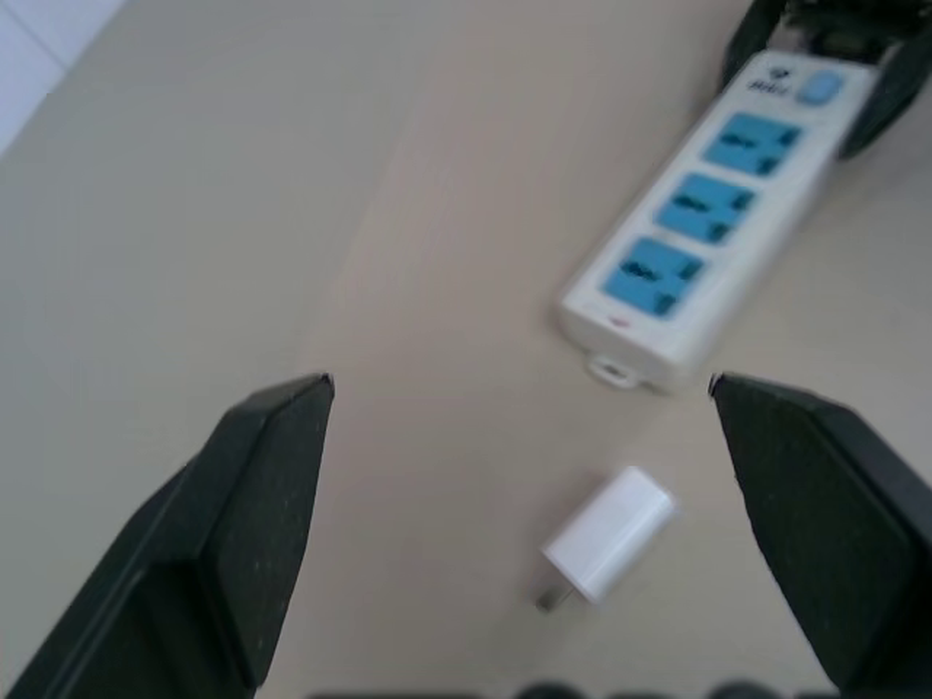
(1) Planning a pinch grasp: is the charger at pixel (607,536) narrower than the 1 centimeter finger gap?
1) Yes 2) No
Solution: 2
(2) What is the distance between the camera and the strip at pixel (705,204)?
1) 25.3 centimeters 2) 54.8 centimeters 3) 5.4 centimeters 4) 11.6 centimeters
Solution: 1
(3) Along the viewing direction, how far away is the charger at pixel (607,536)?
1) 19.3 centimeters 2) 27.5 centimeters
Solution: 1
